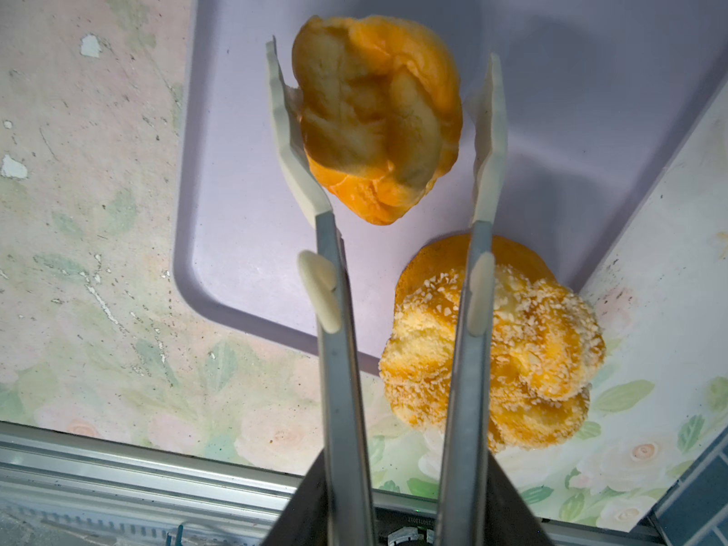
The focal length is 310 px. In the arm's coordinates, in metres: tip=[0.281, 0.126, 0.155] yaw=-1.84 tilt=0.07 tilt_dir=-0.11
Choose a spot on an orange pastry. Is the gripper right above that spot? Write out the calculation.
Orange pastry: pixel (372, 67)
Where the gripper would land: (398, 334)
Error right in the image ~ -0.010 m
Error up in the image ~ 0.109 m
Image right, in the arm's axes = (cos(yaw), sin(yaw)) = (cos(-1.84), sin(-1.84)) = (-0.266, -0.964)
Image up, in the arm's axes = (-sin(yaw), cos(yaw)) = (0.964, -0.266)
Move = error right * image right + error up * image up = -0.010 * (-0.266, -0.964) + 0.109 * (0.964, -0.266) = (0.108, -0.019) m
New position = tip + move = (0.281, 0.126) + (0.108, -0.019) = (0.389, 0.107) m
Length of the move = sqrt(0.108**2 + (-0.019)**2) = 0.110 m
Lined up (within 0.02 m)? 0.110 >= 0.02, so no
